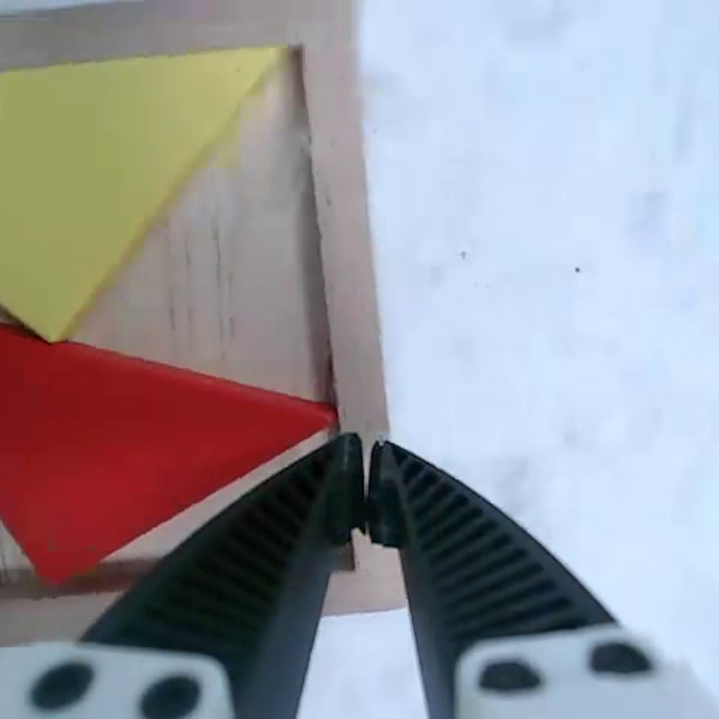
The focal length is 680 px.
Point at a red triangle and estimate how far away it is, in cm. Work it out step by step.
Location: (89, 442)
Endpoints: (64, 579), (120, 355)
Size in pixels = √((120 − 64)² + (579 − 355)²) = 231 px
Real size ≈ 5.1 cm
Distance from the camera = focal length × real size / size in pixels = 680 × 5.1 / 231 = 15.0 cm
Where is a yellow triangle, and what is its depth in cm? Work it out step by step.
Location: (42, 171)
Endpoints: (86, 64), (105, 280)
Size in pixels = √((105 − 86)² + (280 − 64)²) = 217 px
Real size ≈ 4.3 cm
Distance from the camera = focal length × real size / size in pixels = 680 × 4.3 / 217 = 13.5 cm
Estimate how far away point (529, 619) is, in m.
0.085
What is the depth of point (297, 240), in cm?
14.2
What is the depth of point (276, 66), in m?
0.136
